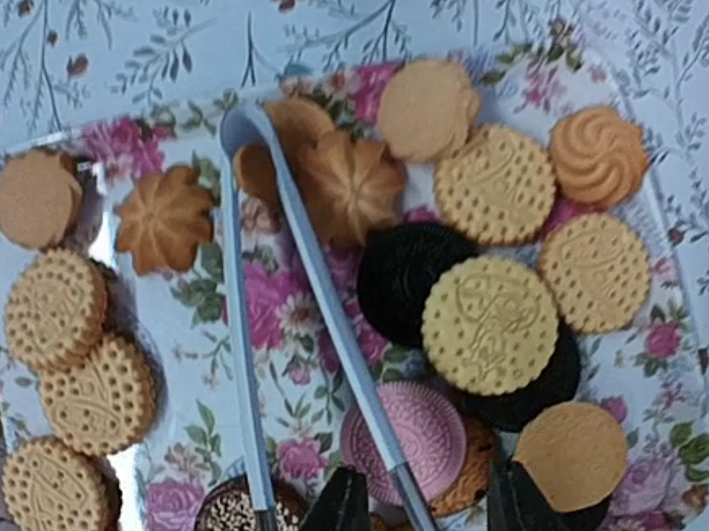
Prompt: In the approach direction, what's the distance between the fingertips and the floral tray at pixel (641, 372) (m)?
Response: Approx. 0.096m

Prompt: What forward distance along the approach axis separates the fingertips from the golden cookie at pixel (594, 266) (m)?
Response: Approx. 0.111m

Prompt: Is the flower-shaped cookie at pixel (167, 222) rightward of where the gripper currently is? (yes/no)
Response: No

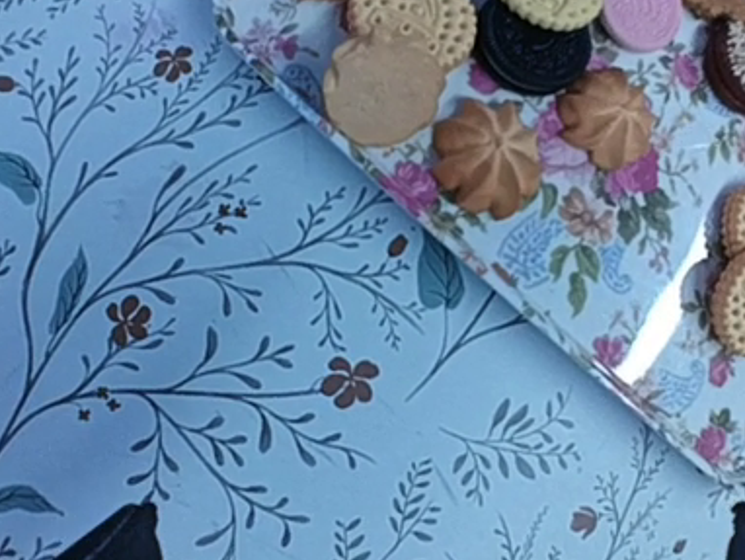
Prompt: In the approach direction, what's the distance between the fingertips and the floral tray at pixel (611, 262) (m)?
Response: Approx. 0.156m

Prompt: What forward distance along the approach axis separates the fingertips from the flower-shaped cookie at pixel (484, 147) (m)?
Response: Approx. 0.155m

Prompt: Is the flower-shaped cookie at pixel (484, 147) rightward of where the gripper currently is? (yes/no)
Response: Yes

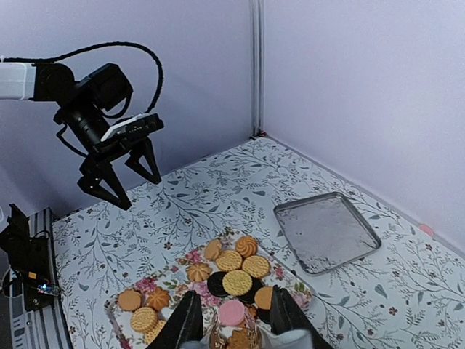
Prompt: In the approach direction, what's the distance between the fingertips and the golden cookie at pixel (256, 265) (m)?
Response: Approx. 0.238m

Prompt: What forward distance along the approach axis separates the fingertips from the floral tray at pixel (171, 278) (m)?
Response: Approx. 0.224m

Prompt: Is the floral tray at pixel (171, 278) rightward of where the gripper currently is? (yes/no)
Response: No

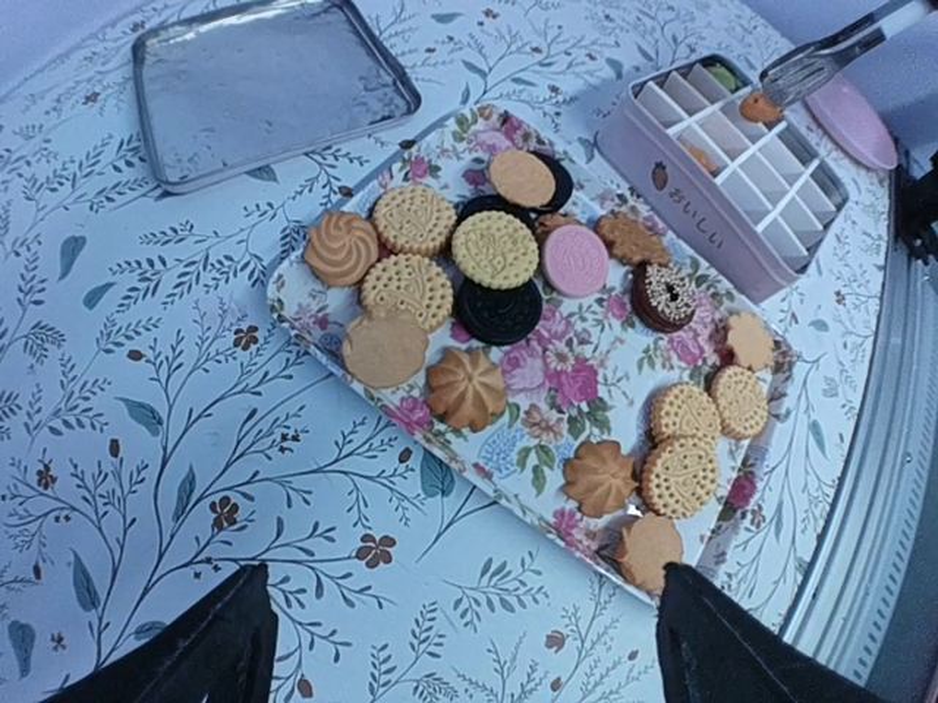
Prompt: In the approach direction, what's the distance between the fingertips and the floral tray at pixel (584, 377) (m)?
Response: Approx. 0.178m

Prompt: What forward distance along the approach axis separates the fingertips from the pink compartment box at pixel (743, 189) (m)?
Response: Approx. 0.266m

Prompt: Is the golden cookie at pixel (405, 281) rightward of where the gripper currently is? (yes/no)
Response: No

